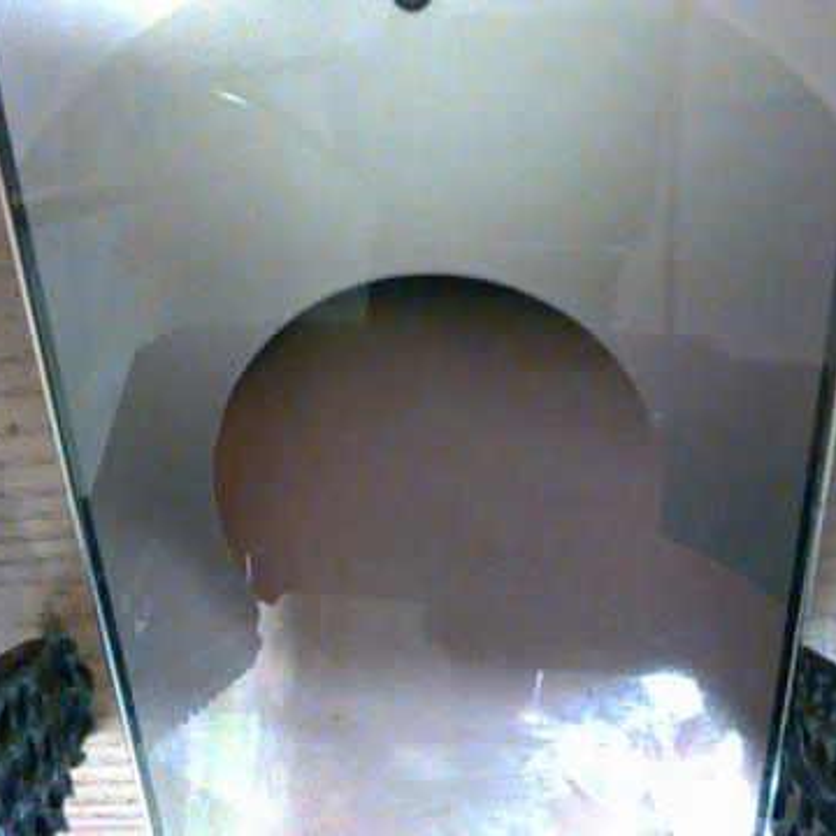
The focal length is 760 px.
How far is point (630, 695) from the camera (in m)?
0.095
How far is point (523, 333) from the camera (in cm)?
8.0
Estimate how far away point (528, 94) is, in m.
0.072
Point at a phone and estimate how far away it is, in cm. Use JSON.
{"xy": [440, 240], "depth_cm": 7.7}
